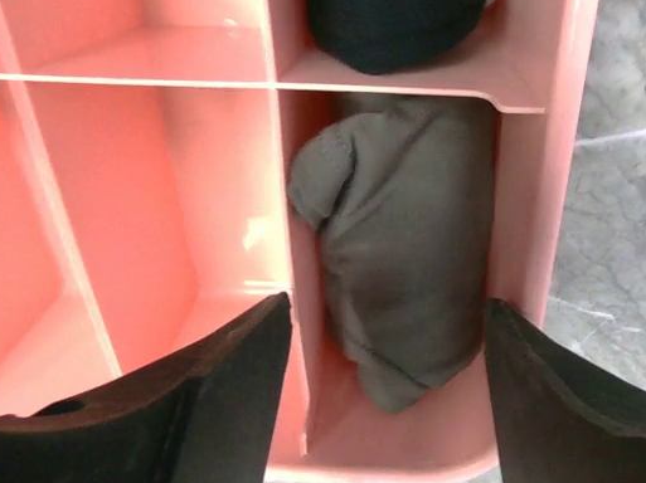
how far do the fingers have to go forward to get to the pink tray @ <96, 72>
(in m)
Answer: 0.033
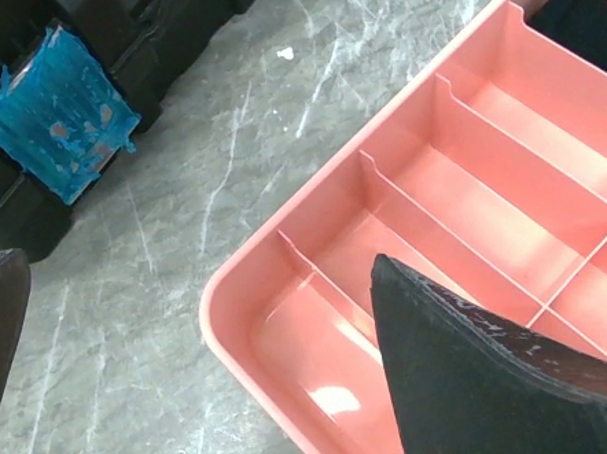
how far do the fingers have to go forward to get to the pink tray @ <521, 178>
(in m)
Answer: 0.133
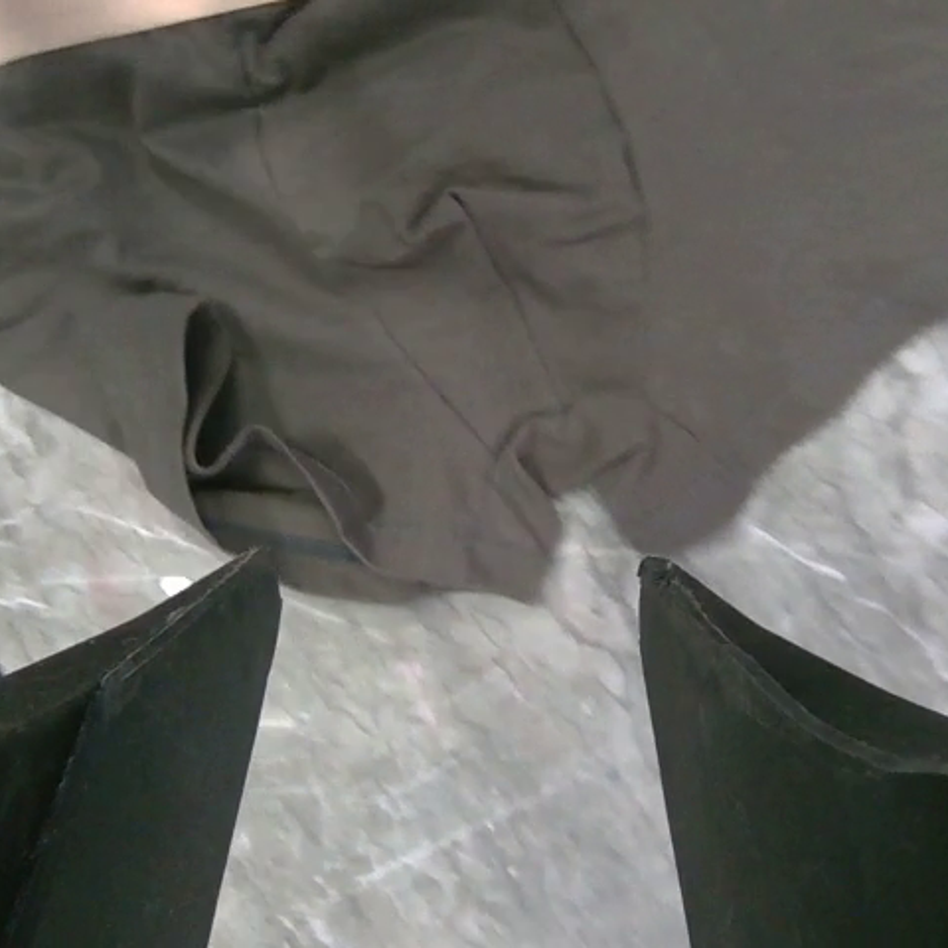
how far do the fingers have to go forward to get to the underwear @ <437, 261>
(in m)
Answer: 0.130
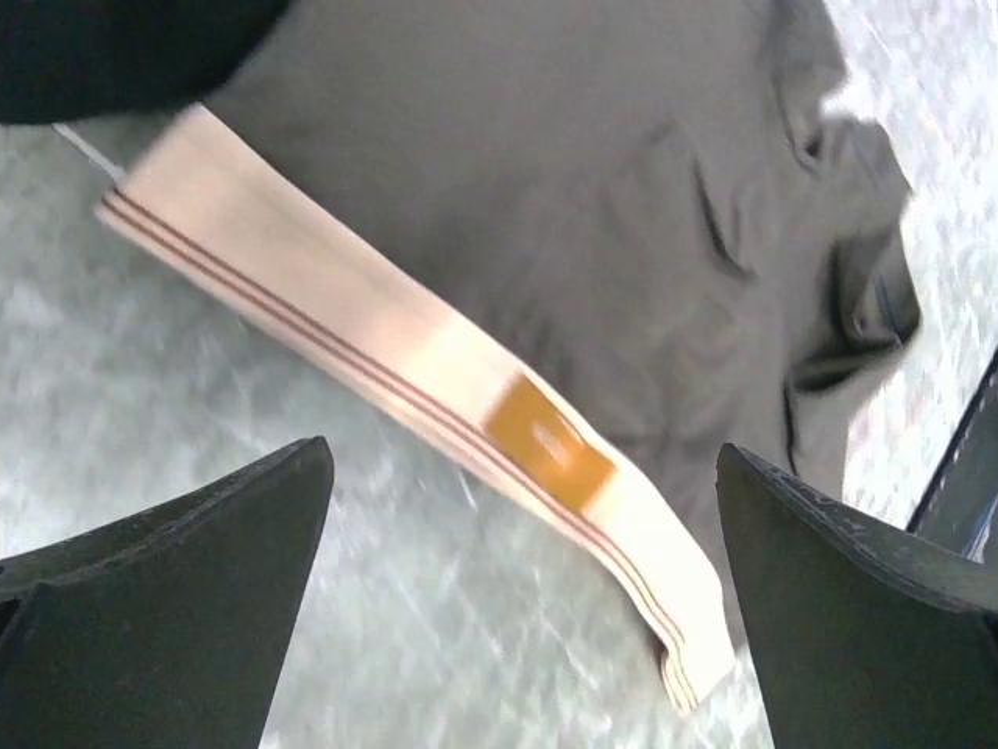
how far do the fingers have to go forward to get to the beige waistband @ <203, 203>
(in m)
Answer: 0.062
